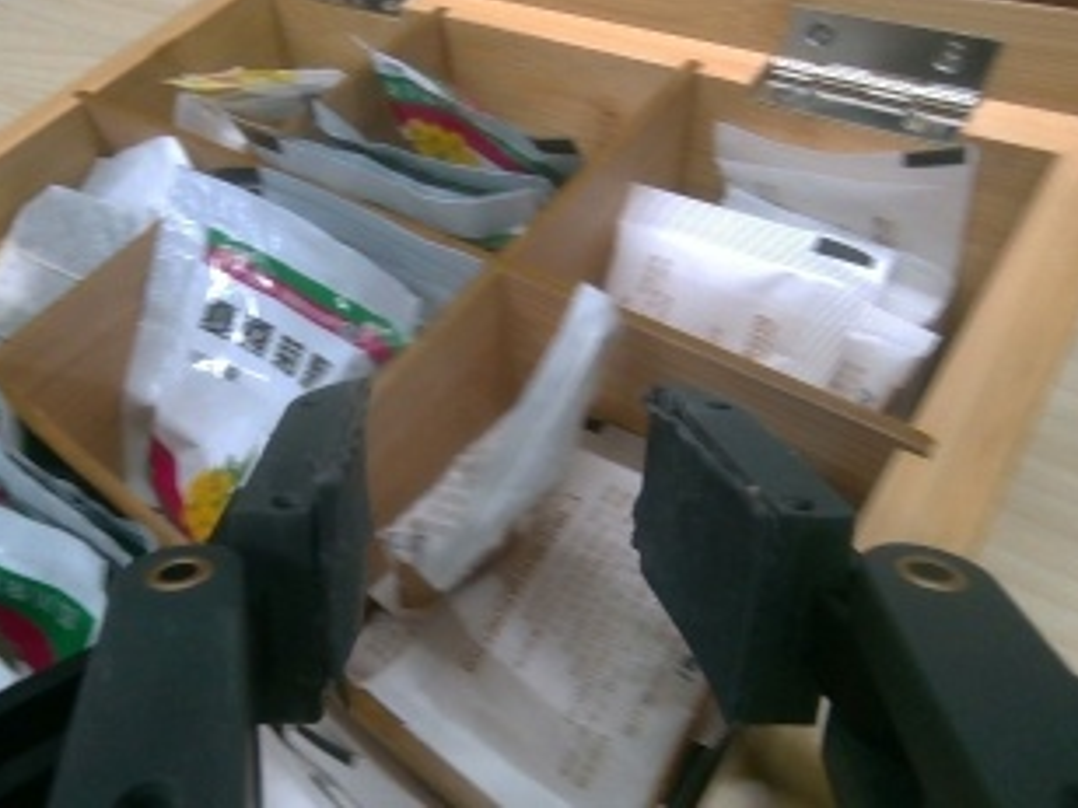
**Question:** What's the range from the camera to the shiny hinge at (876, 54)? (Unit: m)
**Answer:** Depth: 0.147 metres.

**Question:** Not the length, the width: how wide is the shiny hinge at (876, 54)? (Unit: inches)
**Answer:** 0.7 inches wide.

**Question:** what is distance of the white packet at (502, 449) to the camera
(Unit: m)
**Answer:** Estimated at 0.106 metres.

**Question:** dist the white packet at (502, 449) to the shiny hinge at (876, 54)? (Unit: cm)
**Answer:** It comes to 11.4 centimetres.

